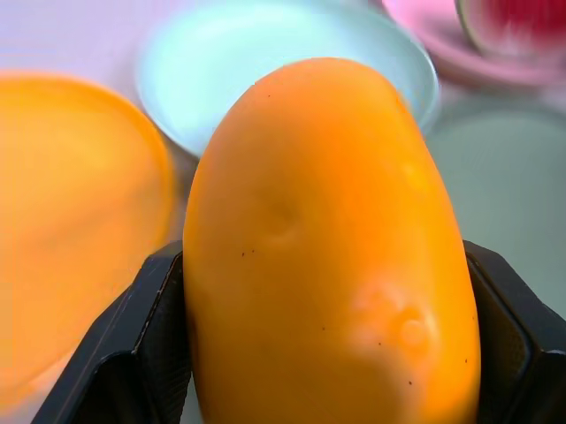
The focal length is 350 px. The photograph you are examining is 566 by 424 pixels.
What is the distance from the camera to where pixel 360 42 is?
0.268 m

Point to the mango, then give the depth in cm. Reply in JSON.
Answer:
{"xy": [327, 257], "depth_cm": 5.9}

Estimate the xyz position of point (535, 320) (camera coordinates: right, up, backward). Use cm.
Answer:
(4.3, -1.8, -5.9)

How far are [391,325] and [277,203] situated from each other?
0.092 ft

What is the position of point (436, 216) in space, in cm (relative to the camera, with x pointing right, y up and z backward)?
(2.8, 0.0, -6.4)

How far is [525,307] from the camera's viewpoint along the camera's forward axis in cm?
6.2

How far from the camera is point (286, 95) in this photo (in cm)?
7.1

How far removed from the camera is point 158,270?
0.237 ft

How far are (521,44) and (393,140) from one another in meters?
0.271

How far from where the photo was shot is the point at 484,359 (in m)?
0.068

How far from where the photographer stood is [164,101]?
22.6 cm

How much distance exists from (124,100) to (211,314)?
206mm

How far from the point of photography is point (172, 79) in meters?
0.242

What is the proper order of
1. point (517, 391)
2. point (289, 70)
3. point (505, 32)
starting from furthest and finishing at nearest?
point (505, 32), point (289, 70), point (517, 391)

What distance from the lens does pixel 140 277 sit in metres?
0.072

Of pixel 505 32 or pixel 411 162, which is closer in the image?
pixel 411 162

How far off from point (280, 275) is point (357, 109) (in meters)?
0.035

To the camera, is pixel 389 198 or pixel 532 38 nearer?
pixel 389 198
